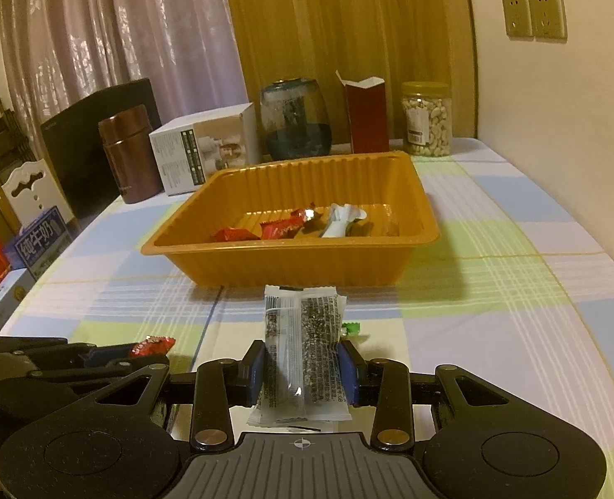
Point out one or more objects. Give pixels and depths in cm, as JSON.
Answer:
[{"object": "orange tray", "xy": [289, 272], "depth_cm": 27.5}, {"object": "nut jar", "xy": [427, 119], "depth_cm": 49.4}]

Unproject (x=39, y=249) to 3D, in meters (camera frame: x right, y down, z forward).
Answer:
(-0.795, -0.020, 0.675)

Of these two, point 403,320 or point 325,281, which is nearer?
point 403,320

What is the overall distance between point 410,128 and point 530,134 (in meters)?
0.225

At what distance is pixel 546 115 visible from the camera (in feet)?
1.125

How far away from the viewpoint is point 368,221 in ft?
1.219

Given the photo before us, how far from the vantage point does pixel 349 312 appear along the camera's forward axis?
25.7cm

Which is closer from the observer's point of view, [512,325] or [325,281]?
[512,325]

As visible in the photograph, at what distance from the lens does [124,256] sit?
15.85 inches

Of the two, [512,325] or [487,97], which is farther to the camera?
[487,97]

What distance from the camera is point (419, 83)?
0.502 m

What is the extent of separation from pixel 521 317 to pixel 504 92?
470 mm

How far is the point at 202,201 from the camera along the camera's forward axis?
377 millimetres

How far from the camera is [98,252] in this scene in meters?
0.430

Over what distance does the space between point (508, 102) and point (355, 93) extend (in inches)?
11.69

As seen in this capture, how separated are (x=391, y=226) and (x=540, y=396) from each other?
0.803 ft

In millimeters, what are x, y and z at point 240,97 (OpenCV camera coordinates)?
(-313, -733, 1345)

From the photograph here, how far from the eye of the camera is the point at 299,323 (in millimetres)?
143
